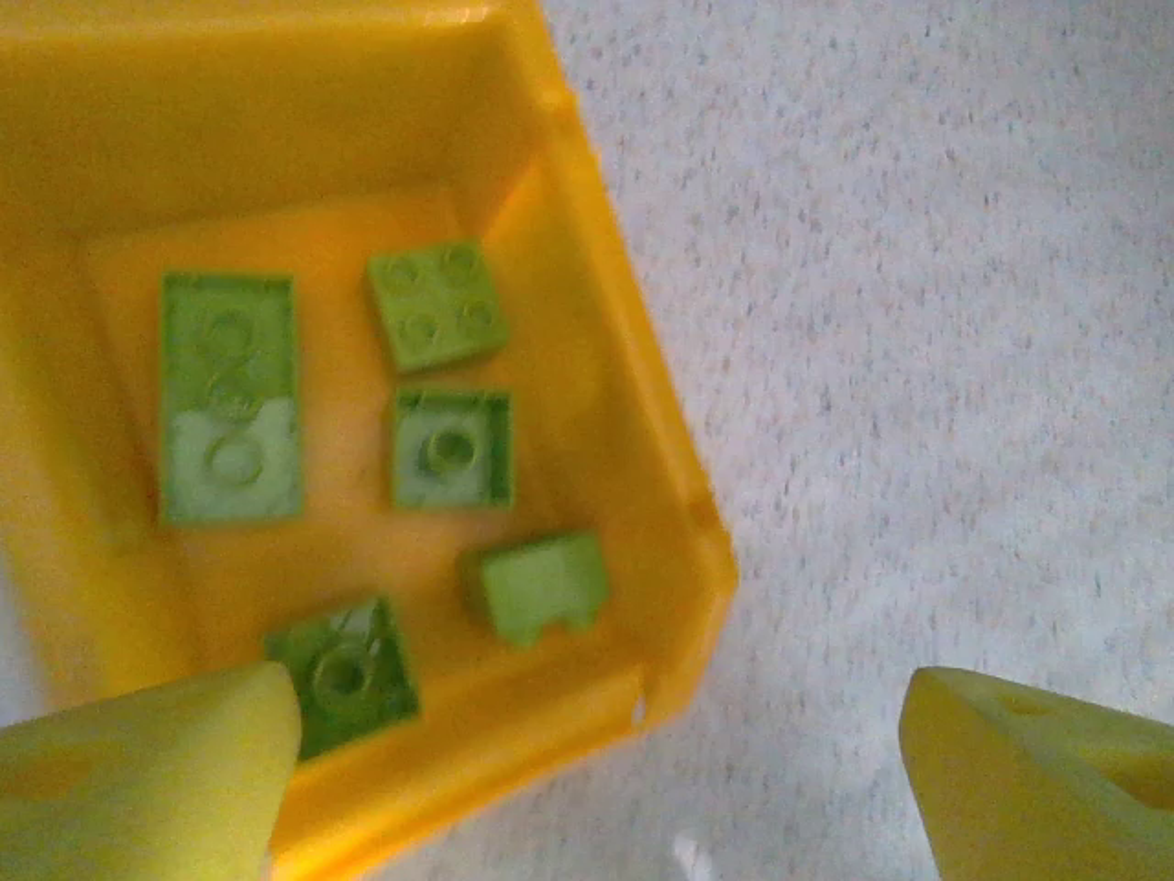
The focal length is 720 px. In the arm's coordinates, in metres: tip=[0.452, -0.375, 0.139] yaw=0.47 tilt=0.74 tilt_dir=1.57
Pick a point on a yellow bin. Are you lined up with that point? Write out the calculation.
Yellow bin: at (624, 404)
Spot straight below the gripper: (439, 628)
Offset right in the image ≈ 0.026 m
Offset up in the image ≈ 0.052 m
Image right, in the arm's axes = (cos(yaw), sin(yaw)) = (cos(0.47), sin(0.47)) = (0.892, 0.453)
Image up, in the arm's axes = (-sin(yaw), cos(yaw)) = (-0.453, 0.892)
Move = offset right × image right + offset up × image up = 0.026 × (0.892, 0.453) + 0.052 × (-0.453, 0.892) = (0.000, 0.058) m
Target = tip + move = (0.452, -0.375) + (0.000, 0.058) = (0.452, -0.317) m
Distance to move = √(0.000² + 0.058²) = 0.058 m
Lined up (within 0.02 m)? 0.058 ≥ 0.02, so no
